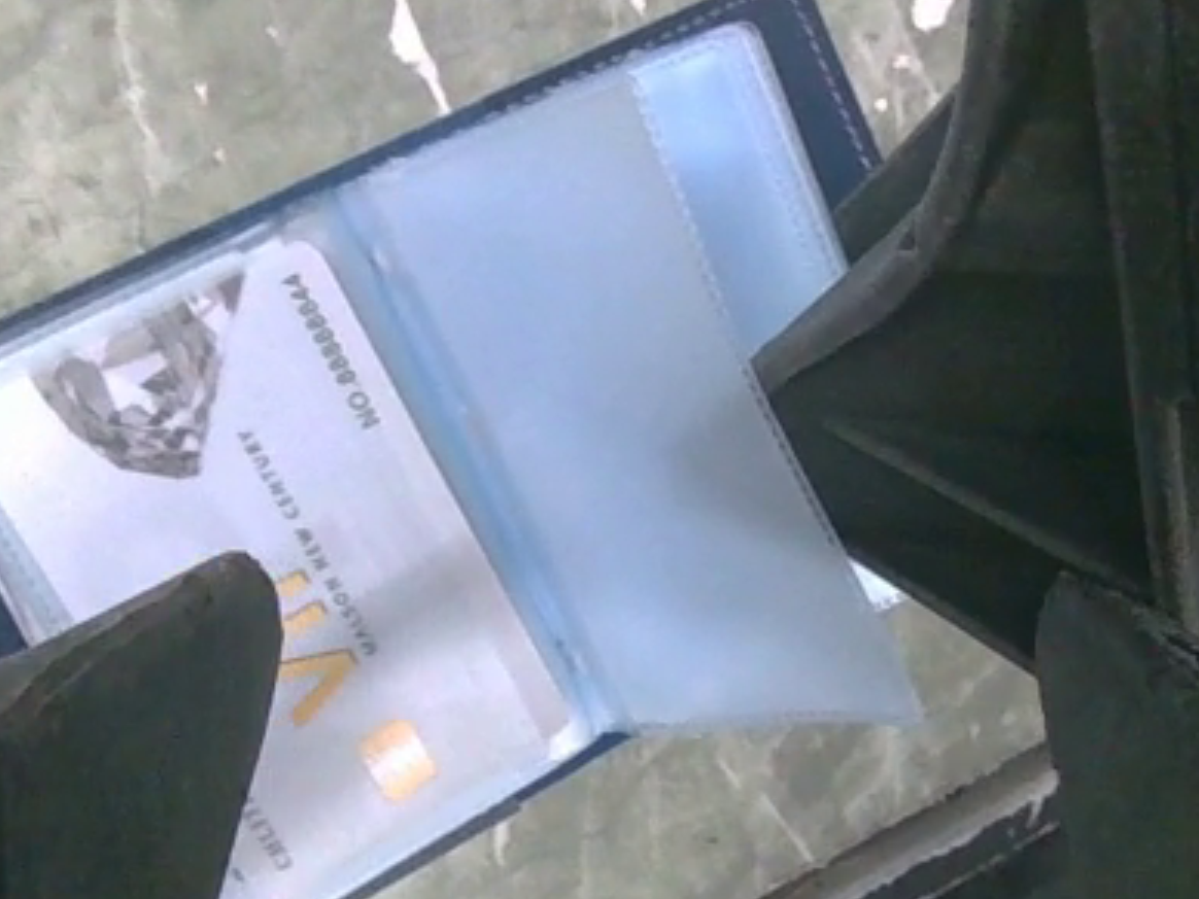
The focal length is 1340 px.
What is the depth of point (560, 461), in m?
0.202
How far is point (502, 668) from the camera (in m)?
0.208
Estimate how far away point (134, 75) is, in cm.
19.0
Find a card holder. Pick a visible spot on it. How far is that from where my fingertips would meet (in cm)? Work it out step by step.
Where the fingertips would meet: at (655, 588), depth ~ 14.9 cm
Card holder: at (409, 390), depth ~ 19.8 cm
Forward = object depth - fingertip depth = 19.8 - 14.9 = 4.9 cm
Right of the fingertips ~ -3.8 cm
Down from the fingertips ~ -2.4 cm
Distance = sqrt(forward**2 + right**2 + down**2) = sqrt(4.9**2 + (-3.8)**2 + (-2.4)**2) = 6.6 cm
